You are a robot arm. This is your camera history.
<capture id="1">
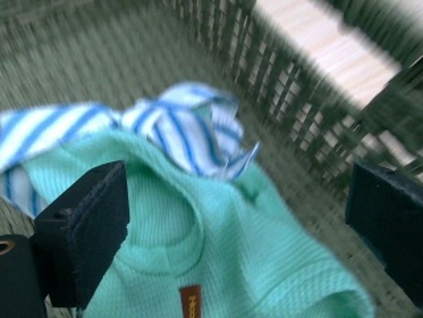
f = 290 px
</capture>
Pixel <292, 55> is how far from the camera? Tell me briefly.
6.1 in.
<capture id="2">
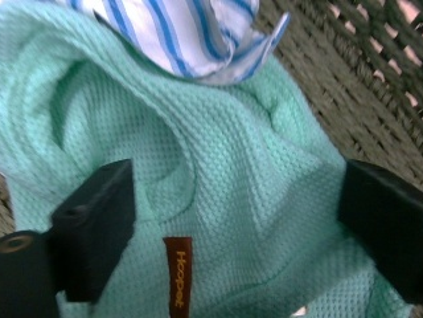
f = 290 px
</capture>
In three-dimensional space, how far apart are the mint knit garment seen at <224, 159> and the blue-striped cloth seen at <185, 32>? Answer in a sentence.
That's roughly 2.2 in.
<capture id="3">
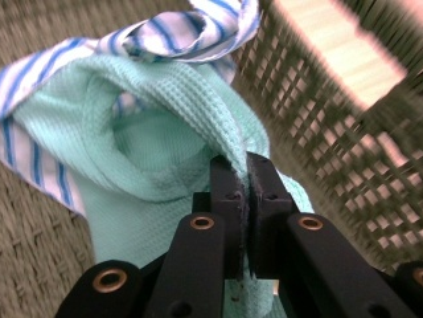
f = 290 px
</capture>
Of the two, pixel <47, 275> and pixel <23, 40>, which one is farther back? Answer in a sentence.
The farther one is pixel <23, 40>.
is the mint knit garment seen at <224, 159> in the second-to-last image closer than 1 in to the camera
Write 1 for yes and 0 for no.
0
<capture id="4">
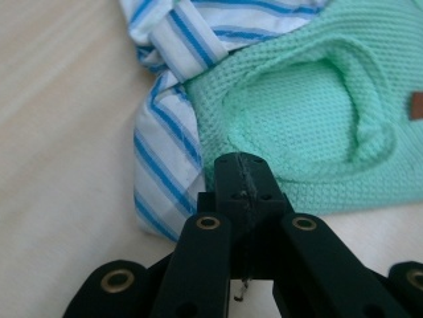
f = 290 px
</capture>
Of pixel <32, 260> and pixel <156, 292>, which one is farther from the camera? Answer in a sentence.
My answer is pixel <32, 260>.
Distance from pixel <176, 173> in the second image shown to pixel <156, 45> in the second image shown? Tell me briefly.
Best guess: 1.6 in.
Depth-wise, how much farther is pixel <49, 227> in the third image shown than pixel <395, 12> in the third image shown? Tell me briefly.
Roughly 2.2 in.
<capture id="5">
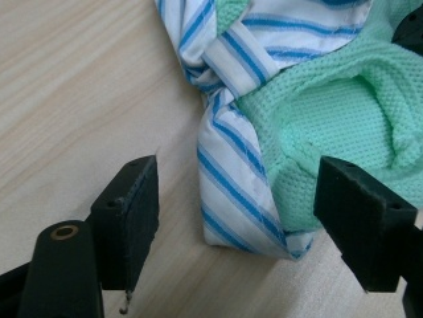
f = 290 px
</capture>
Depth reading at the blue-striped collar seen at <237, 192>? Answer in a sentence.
It's roughly 4.0 in from the lens.
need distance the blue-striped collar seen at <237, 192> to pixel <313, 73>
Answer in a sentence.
They're about 2.4 in apart.
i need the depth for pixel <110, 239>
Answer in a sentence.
The camera is 2.6 in from pixel <110, 239>.
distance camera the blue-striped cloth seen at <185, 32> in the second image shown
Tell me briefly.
Depth: 4.4 in.
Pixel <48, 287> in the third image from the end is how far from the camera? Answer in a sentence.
That's 6.0 in.
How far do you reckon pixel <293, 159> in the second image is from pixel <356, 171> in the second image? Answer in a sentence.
My estimate is 0.7 in.
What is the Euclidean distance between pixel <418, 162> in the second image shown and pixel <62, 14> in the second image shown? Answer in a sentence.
My estimate is 5.9 in.
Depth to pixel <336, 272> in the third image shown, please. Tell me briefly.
Estimated at 2.2 in.
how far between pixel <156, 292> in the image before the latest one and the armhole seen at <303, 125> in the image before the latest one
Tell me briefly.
3.3 in
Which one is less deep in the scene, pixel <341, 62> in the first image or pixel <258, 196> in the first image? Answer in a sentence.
The nearer one is pixel <258, 196> in the first image.
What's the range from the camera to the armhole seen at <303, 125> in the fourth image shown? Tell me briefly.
Maybe 4.5 in.
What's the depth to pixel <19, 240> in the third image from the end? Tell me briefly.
6.3 in from the camera.
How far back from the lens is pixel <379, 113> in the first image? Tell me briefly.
5.0 in or so.
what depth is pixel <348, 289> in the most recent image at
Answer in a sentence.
It's roughly 4.4 in from the lens.
